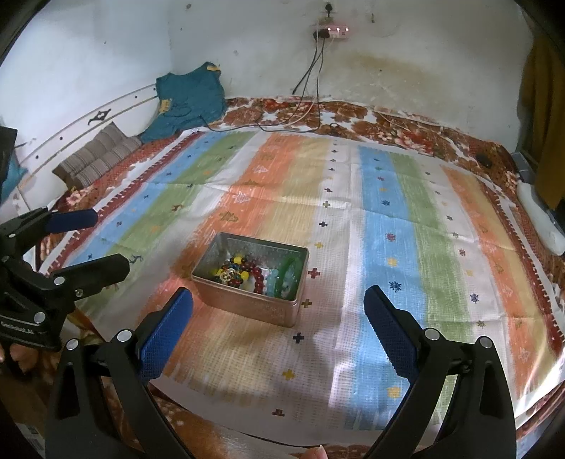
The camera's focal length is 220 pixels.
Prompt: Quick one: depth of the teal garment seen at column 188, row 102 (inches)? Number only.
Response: 34.6

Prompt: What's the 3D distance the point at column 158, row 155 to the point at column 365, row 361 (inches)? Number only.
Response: 33.4

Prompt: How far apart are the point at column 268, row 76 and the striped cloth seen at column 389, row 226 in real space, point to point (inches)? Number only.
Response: 39.0

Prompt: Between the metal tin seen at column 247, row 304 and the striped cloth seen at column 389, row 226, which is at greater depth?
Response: striped cloth

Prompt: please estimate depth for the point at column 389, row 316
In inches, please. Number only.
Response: 3.3

